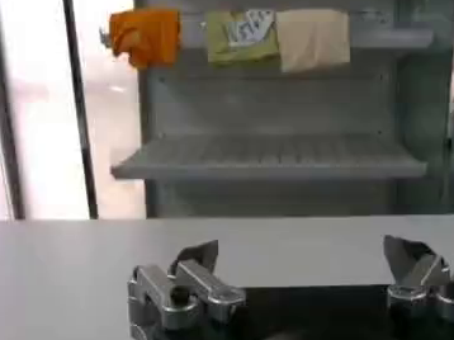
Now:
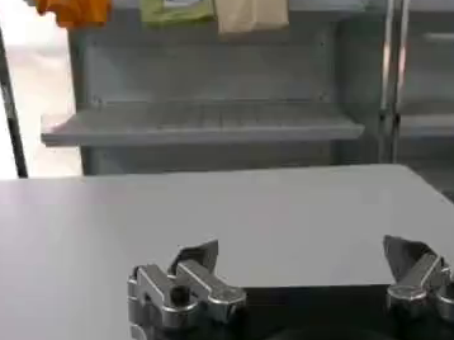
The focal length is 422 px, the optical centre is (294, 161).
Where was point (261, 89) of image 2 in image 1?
[321, 124]
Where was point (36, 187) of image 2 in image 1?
[103, 224]
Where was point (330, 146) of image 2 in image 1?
[391, 184]
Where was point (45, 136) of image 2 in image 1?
[113, 168]
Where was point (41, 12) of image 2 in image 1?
[116, 53]
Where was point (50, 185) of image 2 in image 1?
[116, 224]
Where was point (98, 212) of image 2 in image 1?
[164, 258]
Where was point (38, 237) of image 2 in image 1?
[107, 283]
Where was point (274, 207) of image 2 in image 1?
[340, 259]
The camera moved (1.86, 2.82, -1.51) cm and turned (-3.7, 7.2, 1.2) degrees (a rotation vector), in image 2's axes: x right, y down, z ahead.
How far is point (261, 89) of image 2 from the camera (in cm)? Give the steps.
In image 1: (321, 124)
Lens distortion: small
With the camera's turn undone = (321, 124) rotated by (3.7, -7.2, -1.2) degrees = (267, 96)
Parallax in y = 96 - 89 = 7 px, too small to triangulate
Depth by eye ≈ 155.6 cm
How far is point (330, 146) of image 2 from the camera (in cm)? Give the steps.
In image 1: (391, 184)
Lens distortion: small
With the camera's turn undone = (391, 184) rotated by (3.7, -7.2, -1.2) degrees = (337, 155)
Parallax in y = 155 - 146 = 9 px, too small to triangulate
Depth by eye ≈ 160.8 cm
